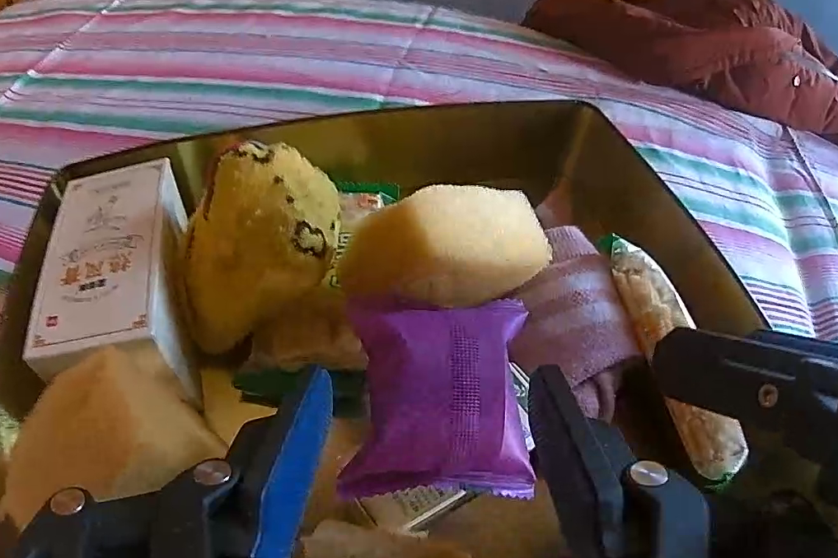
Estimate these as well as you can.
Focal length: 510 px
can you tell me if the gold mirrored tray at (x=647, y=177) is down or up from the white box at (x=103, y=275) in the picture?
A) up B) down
A) up

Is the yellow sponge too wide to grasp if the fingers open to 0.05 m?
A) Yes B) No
B) No

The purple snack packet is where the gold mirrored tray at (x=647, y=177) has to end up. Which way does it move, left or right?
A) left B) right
A) left

